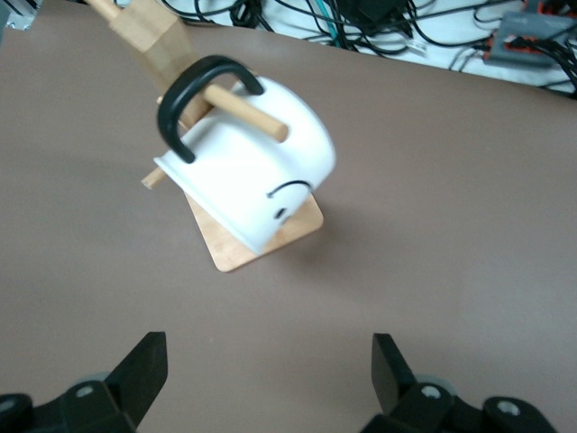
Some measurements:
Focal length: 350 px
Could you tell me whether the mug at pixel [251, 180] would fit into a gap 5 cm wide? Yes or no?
no
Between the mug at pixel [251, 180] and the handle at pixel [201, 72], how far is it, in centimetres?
approx. 6.2 cm
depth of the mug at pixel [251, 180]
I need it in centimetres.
approx. 20.1 cm
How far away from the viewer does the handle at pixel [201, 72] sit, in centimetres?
approx. 17.5 cm
